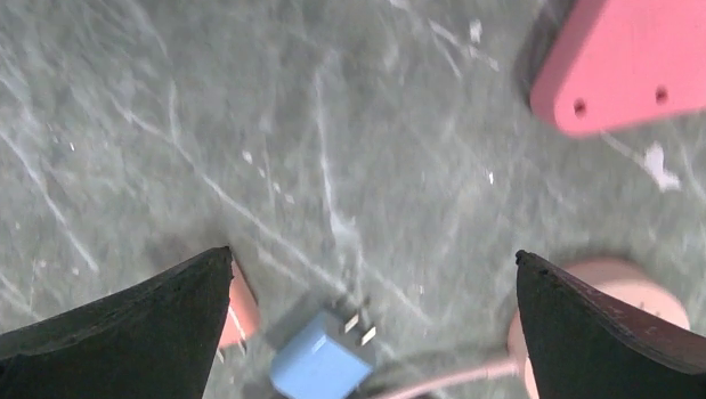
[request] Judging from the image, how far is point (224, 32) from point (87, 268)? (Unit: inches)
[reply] Best guess: 5.7 in.
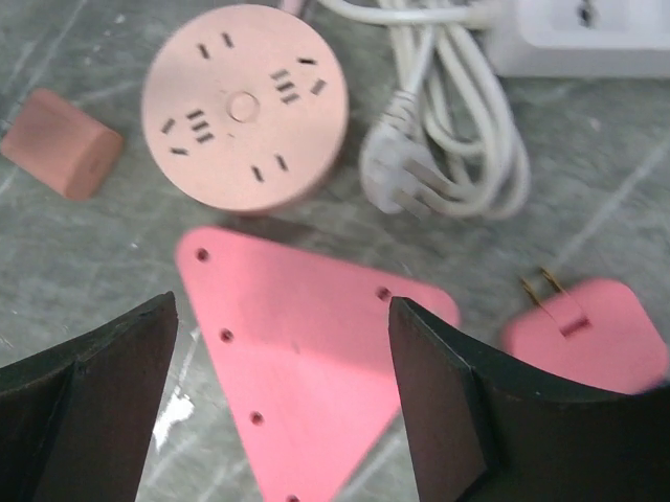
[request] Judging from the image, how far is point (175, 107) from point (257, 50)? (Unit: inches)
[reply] Best guess: 1.9 in.
